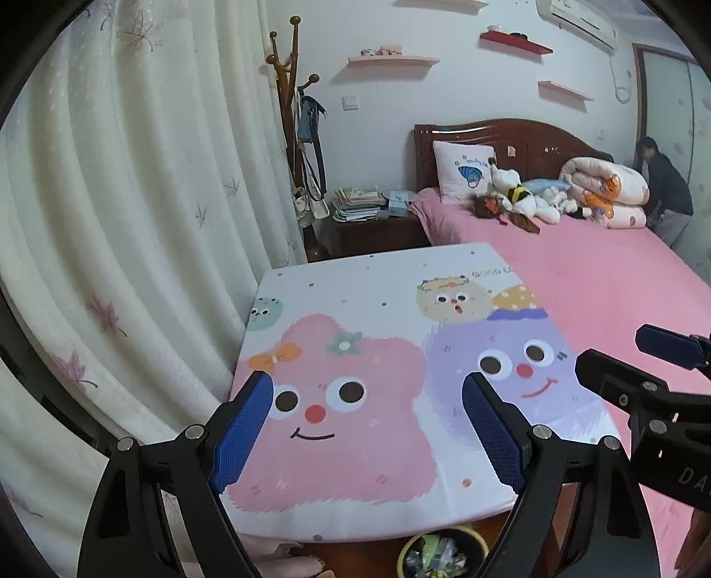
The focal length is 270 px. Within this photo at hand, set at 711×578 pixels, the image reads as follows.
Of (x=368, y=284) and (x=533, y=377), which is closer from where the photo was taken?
(x=533, y=377)

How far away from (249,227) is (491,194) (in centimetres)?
142.5

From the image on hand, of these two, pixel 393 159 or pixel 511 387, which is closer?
pixel 511 387

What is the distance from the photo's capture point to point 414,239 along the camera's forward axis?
64.80 inches

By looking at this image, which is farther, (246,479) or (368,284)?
(368,284)

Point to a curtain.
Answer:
(133,200)

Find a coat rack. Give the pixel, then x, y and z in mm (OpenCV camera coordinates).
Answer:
(289, 89), at (-427, -1282, 1224)

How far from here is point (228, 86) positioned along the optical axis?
0.647m

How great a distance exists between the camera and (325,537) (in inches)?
12.28

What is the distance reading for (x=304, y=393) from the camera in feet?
1.763

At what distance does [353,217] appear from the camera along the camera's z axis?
62.87 inches

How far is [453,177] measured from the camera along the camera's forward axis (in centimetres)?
154.4

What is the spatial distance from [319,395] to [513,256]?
0.973m

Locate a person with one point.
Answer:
(667, 187)

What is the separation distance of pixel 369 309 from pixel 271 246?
551 mm

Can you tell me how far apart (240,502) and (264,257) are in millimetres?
773

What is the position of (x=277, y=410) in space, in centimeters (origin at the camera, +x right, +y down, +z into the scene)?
(-17.0, 21.7, 50.8)

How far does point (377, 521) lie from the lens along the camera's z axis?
32.7cm

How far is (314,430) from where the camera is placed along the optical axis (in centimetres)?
47.0

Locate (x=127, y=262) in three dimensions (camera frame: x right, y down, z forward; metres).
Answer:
(-0.407, -0.071, 0.343)
